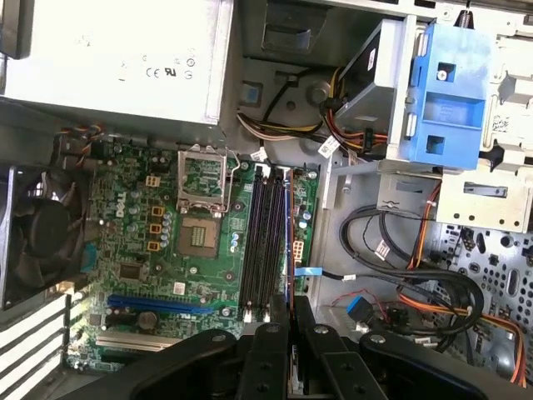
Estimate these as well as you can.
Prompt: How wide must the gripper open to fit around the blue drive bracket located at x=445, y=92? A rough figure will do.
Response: 4 cm

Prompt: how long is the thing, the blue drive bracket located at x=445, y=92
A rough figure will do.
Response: 8 cm

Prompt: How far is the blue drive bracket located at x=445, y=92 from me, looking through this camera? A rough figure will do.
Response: 19 cm

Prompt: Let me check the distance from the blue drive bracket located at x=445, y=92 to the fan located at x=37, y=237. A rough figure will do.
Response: 29 cm

